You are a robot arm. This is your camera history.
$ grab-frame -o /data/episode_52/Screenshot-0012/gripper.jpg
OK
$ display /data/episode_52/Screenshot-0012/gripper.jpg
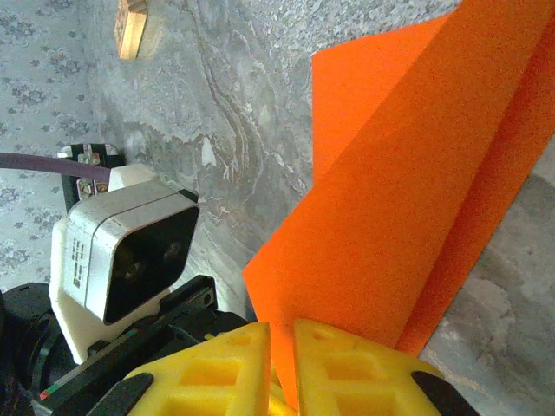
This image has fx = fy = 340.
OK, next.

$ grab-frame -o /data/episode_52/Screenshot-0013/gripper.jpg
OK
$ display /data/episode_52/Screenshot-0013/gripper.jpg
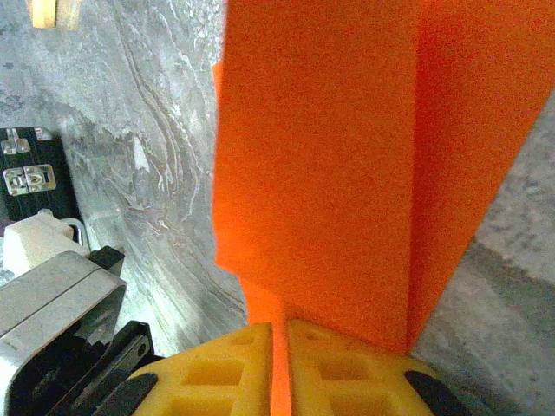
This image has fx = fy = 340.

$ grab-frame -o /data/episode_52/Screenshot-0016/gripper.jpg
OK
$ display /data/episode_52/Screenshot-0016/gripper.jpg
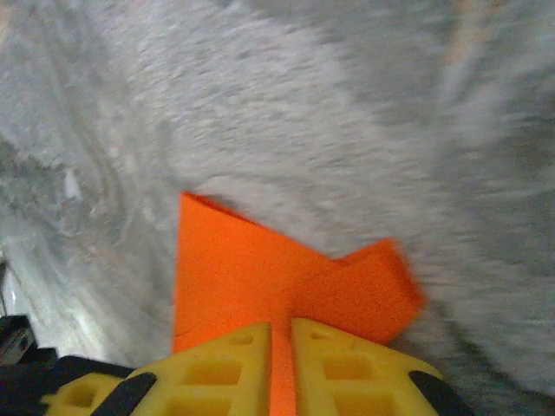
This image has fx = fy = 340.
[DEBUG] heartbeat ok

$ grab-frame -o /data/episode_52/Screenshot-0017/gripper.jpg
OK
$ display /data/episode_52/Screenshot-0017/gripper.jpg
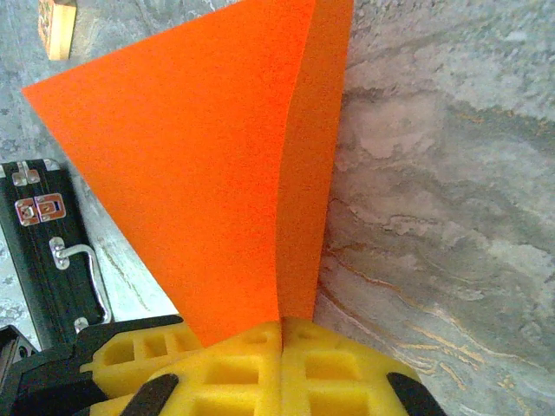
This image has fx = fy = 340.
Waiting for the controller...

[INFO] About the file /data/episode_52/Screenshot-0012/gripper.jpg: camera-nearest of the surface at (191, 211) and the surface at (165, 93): the surface at (191, 211)
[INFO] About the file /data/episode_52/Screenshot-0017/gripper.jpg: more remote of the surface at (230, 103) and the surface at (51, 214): the surface at (51, 214)
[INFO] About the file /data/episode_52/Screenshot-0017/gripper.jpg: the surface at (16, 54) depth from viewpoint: 17.1 inches
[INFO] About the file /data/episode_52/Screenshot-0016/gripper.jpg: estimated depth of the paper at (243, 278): 4.1 inches
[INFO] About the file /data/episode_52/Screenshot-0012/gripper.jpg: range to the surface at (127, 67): 13.7 inches
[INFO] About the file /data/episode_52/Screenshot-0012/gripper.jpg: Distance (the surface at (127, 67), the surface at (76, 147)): 4.4 inches
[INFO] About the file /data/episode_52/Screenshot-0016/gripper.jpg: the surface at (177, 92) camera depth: 4.4 inches
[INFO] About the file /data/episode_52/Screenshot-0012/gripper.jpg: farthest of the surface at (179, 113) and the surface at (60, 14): the surface at (60, 14)
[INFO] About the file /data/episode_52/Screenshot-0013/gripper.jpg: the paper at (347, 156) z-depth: 2.7 inches
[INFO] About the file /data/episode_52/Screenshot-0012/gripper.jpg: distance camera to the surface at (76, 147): 15.1 inches
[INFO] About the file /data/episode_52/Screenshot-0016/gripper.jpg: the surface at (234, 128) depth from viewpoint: 3.9 inches
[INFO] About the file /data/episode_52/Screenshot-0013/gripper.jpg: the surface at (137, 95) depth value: 6.1 inches
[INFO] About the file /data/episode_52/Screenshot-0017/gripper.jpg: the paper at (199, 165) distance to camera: 4.3 inches
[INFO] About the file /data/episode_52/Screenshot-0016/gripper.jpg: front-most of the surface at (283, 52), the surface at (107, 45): the surface at (283, 52)
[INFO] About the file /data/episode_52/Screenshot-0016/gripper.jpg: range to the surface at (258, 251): 3.8 inches
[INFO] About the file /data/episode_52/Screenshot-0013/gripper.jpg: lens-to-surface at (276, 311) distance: 3.7 inches
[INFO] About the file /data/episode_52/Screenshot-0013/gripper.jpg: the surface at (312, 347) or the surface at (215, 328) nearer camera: the surface at (312, 347)
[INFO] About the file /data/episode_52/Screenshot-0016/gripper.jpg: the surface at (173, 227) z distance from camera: 5.0 inches
